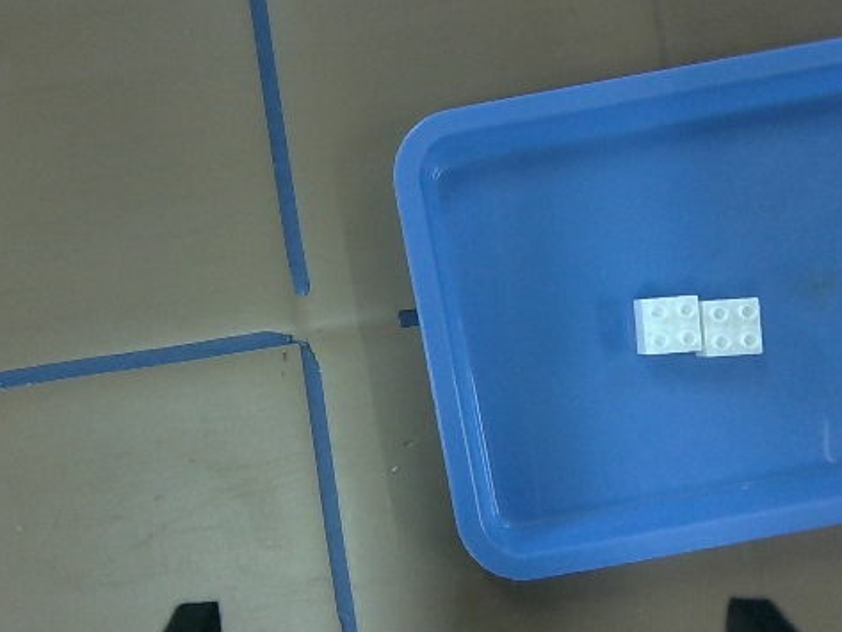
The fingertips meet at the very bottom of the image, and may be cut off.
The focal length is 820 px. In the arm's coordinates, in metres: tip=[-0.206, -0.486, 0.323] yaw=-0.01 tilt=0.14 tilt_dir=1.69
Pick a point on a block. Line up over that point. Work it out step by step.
Block: at (668, 328)
Spot straight below the gripper: (447, 431)
Error right in the picture ≈ 0.127 m
Error up in the picture ≈ 0.056 m
Picture right, in the arm's axes = (cos(yaw), sin(yaw)) = (cos(-0.01), sin(-0.01)) = (1.000, -0.010)
Picture up, in the arm's axes = (-sin(yaw), cos(yaw)) = (0.010, 1.000)
Move = error right × picture right + error up × picture up = 0.127 × (1.000, -0.010) + 0.056 × (0.010, 1.000) = (0.128, 0.055) m
Target = tip + move = (-0.206, -0.486) + (0.128, 0.055) = (-0.078, -0.431) m
Distance to move = √(0.128² + 0.055²) = 0.139 m
Lined up already (within 0.02 m)? 0.139 ≥ 0.02, so no
